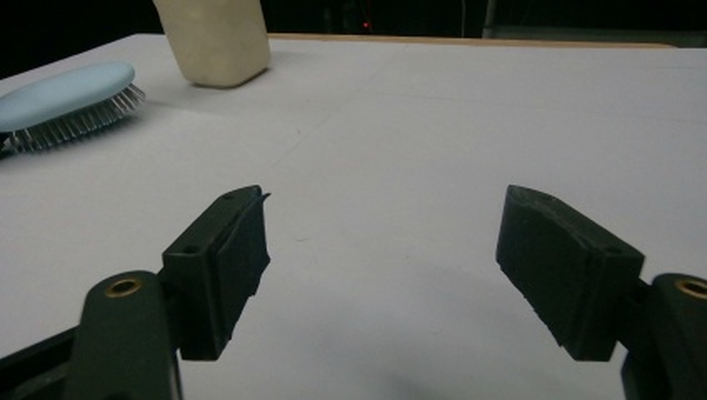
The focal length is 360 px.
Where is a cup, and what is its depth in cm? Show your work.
Position in the image: (219, 42)
Opposite edges: (170, 44), (267, 44)
Span in the image = 267 - 170 = 97 px
Physical span ~ 9.5 cm
Distance from the camera = focal length * physical span / span in the image = 360 * 9.5 / 97 = 35.3 cm
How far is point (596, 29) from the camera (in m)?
1.402
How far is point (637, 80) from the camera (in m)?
0.294
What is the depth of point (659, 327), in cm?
5.8
